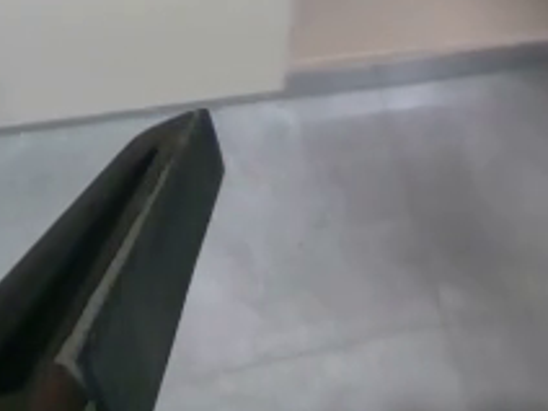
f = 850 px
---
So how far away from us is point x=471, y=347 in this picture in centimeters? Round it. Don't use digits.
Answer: seventy-eight centimetres
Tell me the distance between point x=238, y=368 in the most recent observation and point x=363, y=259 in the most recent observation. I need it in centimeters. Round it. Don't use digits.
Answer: fifteen centimetres
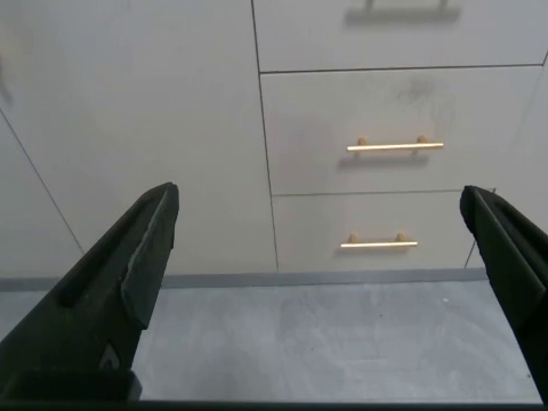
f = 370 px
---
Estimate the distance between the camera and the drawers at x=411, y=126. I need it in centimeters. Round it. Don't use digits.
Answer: fifty-nine centimetres
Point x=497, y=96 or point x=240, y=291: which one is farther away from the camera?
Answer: point x=240, y=291
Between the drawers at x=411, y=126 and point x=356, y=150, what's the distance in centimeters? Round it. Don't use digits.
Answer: ten centimetres
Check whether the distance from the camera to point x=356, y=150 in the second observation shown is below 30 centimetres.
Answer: no
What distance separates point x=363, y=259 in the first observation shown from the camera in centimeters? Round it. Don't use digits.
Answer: eighty-one centimetres
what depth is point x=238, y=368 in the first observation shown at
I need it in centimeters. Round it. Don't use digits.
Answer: seventy-seven centimetres
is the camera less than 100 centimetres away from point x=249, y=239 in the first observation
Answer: yes
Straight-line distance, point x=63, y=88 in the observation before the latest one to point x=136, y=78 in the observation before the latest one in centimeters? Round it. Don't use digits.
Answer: five centimetres
